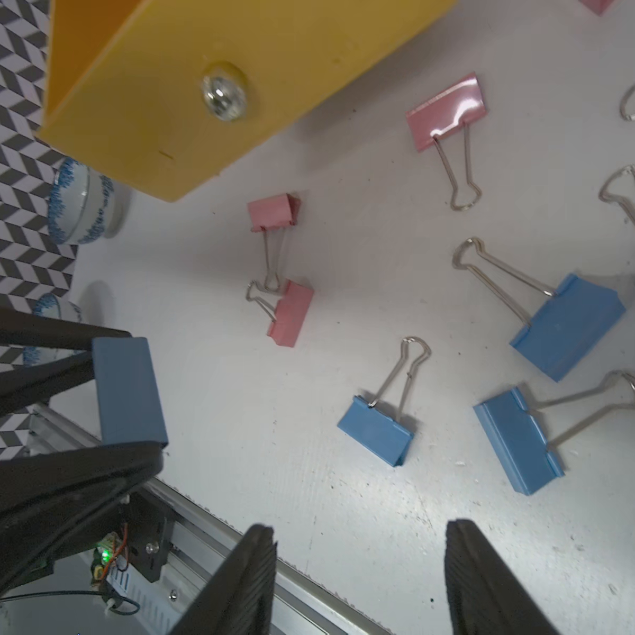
Q1. How far laterally do the gripper fingers have to travel to be aligned with the loose blue clip at (378, 437) in inches?
A1. 1.0 in to the right.

Q2. Give the along-axis distance from the fingertip plane to the loose blue clip at (378, 437). Report lengths in inches.
A2. 4.7 in.

